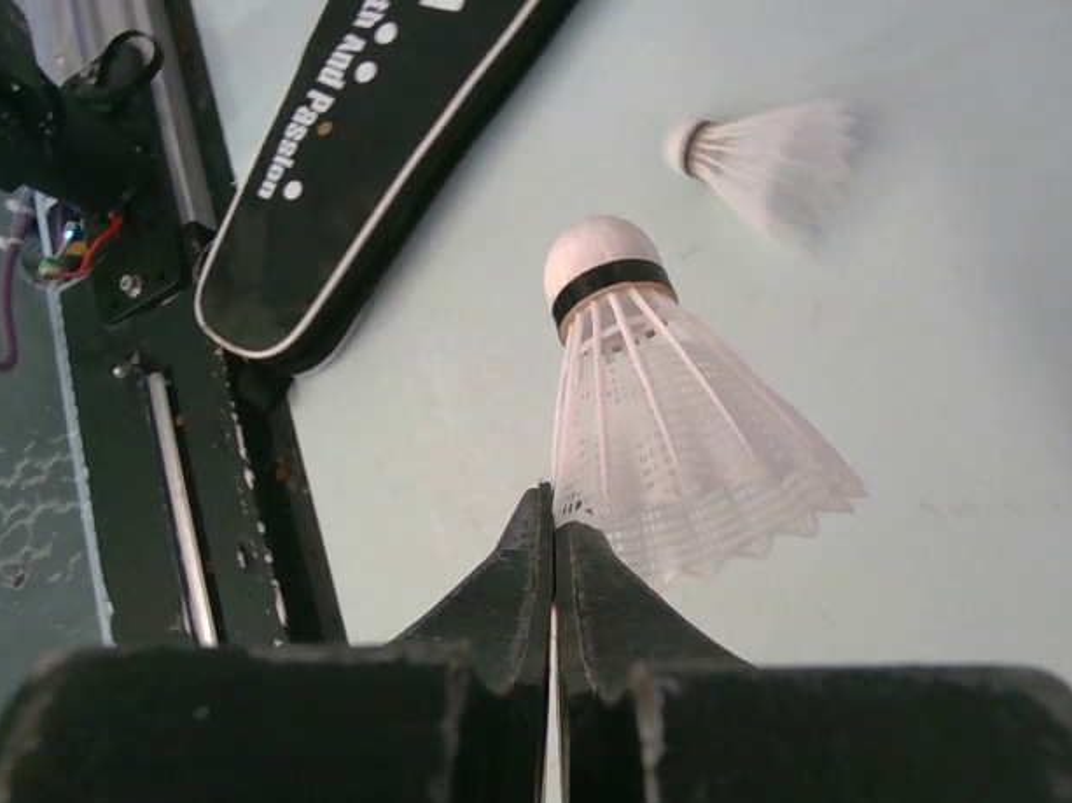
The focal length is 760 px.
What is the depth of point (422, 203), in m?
0.40
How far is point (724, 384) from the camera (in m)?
0.14
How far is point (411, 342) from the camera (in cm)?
40.8
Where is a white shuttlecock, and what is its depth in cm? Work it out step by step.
Pixel: (770, 158)
Opposite edges: (755, 116), (775, 236)
Size in the image = sqrt((775 - 755)^2 + (236 - 116)^2) = 122 px
Real size ≈ 5.2 cm
Distance = focal length * real size / size in the image = 760 * 5.2 / 122 = 32.4 cm
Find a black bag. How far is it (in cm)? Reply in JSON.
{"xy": [415, 65], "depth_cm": 40.4}
